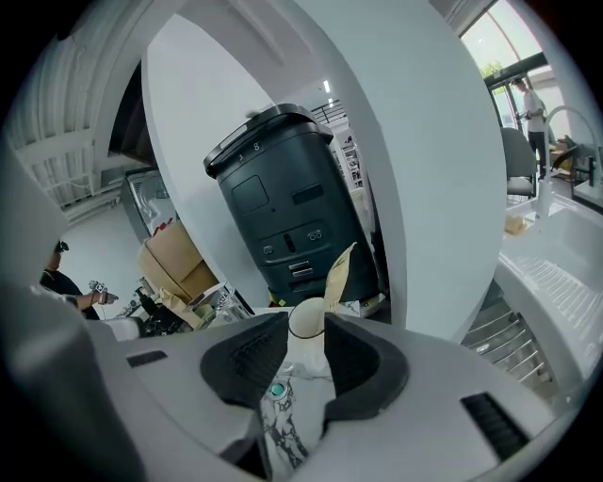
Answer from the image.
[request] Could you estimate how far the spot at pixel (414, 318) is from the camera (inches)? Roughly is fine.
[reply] 9 inches.
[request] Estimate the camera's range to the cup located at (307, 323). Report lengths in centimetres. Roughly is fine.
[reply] 20 centimetres.
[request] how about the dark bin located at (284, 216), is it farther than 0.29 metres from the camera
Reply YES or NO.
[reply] YES.
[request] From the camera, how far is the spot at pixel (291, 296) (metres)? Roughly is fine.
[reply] 0.73 metres.
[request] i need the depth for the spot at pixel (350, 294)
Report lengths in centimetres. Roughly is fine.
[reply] 65 centimetres.
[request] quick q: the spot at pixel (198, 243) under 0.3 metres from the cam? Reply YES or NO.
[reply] NO.
